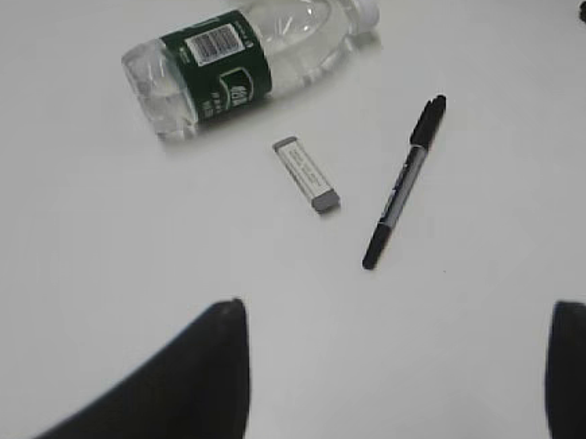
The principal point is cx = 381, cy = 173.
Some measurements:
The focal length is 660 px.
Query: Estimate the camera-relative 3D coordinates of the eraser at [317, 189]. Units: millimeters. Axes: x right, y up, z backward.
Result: (-40, -11, -408)
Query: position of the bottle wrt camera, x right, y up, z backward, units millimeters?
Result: (-108, 62, -410)
